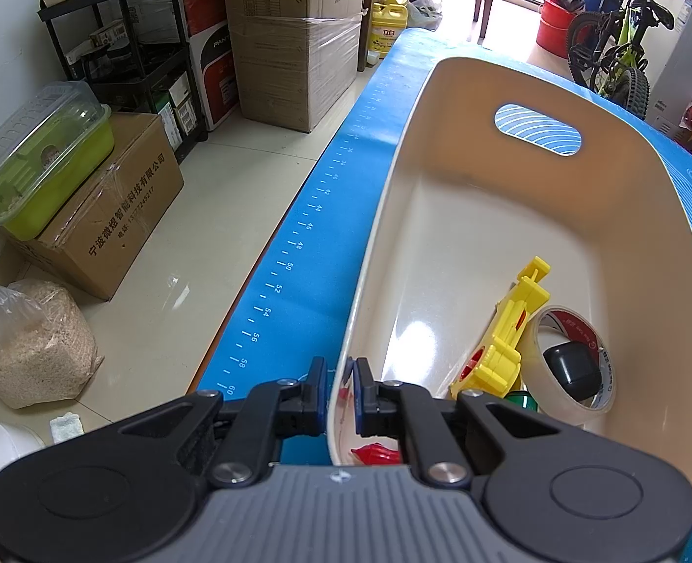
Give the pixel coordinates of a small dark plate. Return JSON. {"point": null}
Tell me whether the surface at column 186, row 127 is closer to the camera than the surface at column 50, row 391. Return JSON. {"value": false}
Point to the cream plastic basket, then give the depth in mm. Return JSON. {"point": [439, 233], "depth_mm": 282}
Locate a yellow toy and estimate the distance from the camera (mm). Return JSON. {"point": [512, 331], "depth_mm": 195}
